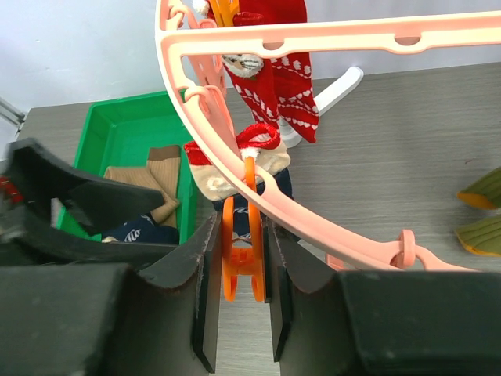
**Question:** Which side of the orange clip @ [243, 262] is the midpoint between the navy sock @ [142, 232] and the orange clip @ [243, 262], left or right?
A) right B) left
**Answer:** B

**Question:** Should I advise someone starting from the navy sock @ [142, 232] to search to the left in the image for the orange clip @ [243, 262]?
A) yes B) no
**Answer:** B

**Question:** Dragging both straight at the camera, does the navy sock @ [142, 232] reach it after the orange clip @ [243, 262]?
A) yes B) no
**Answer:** A

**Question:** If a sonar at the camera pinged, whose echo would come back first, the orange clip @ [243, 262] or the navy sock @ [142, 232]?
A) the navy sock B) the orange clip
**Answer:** B

